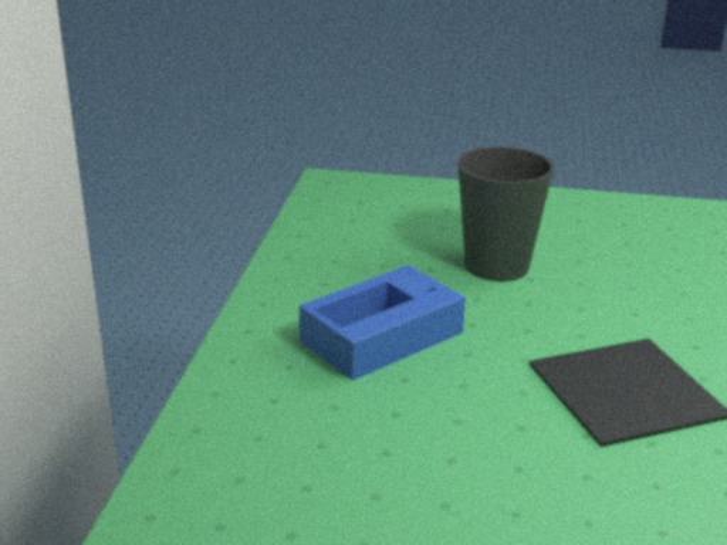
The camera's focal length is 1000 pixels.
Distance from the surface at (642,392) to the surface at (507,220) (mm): 198 millimeters
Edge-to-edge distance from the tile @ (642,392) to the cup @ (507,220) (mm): 127 millimeters
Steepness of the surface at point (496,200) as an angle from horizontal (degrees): 83 degrees
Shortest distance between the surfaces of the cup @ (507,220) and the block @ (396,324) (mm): 71 millimeters
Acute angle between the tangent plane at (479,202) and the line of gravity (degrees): 7 degrees
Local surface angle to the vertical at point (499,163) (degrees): 7 degrees
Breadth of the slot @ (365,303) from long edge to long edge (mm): 35 millimeters
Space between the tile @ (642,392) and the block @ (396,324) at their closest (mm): 67 millimeters
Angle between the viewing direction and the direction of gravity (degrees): 62 degrees
